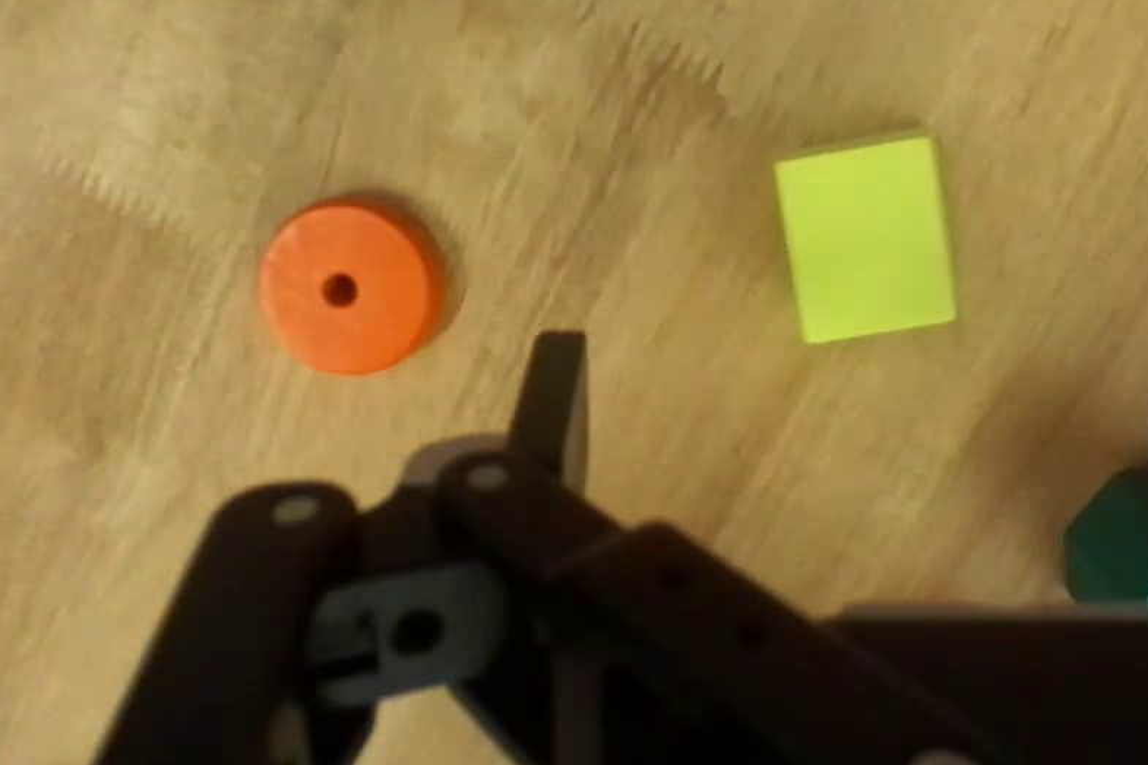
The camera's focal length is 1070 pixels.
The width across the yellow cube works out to 1.1 in.
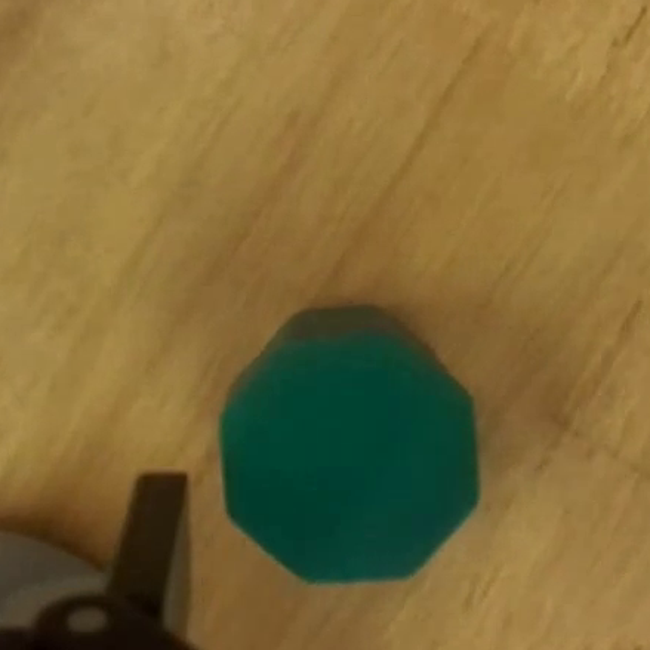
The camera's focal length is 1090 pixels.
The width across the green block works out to 1.5 in.
